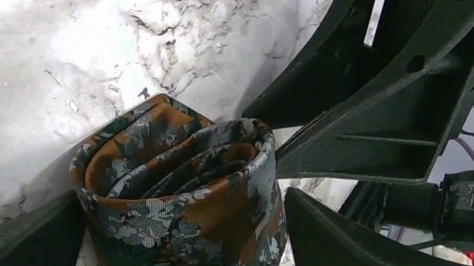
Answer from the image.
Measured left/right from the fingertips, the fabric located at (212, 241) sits 1 cm right.
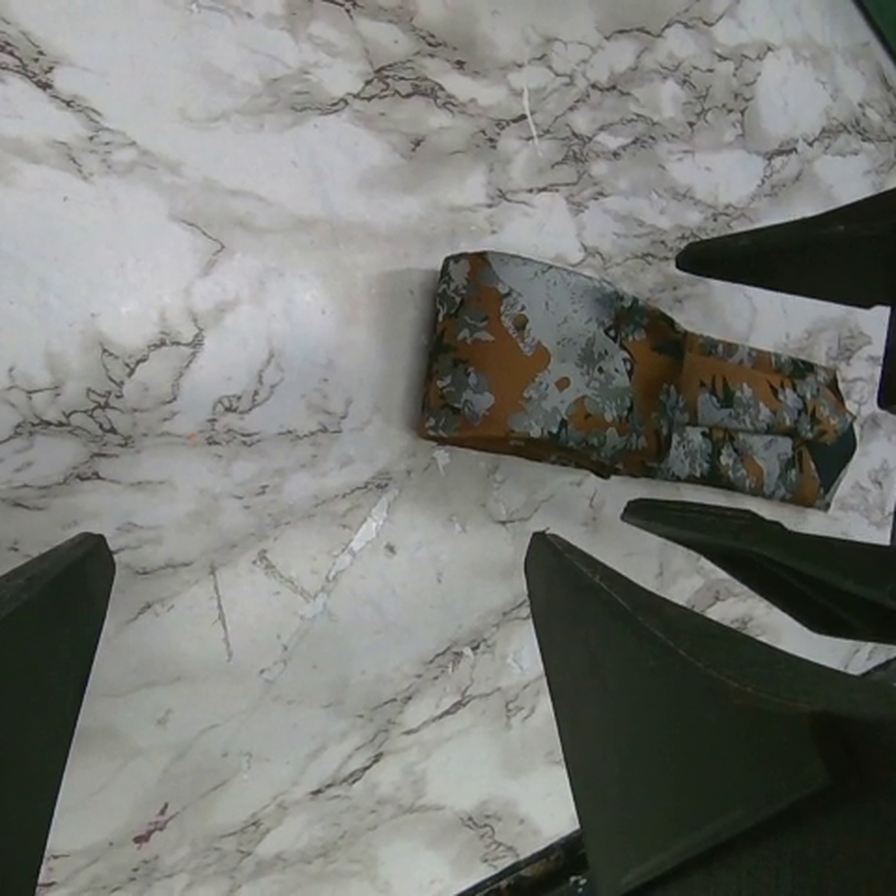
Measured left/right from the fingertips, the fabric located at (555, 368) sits 7 cm right.
